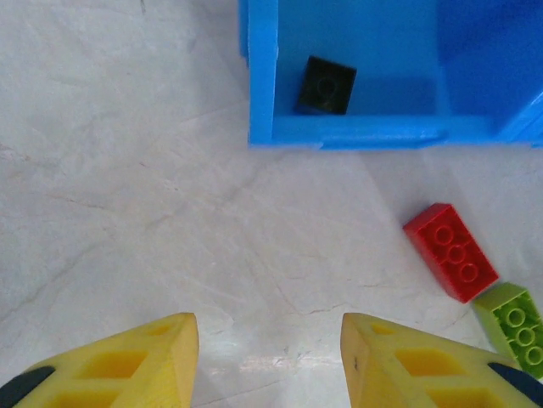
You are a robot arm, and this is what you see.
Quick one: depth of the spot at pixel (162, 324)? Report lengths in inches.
Roughly 3.2 in.
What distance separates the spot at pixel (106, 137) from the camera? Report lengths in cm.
Roughly 22.6 cm.
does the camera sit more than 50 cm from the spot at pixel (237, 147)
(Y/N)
N.
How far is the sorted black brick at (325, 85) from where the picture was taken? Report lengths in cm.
Roughly 21.2 cm.
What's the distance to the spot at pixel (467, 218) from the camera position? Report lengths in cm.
Roughly 24.9 cm.
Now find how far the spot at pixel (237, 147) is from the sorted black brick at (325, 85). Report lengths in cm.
Roughly 7.1 cm.
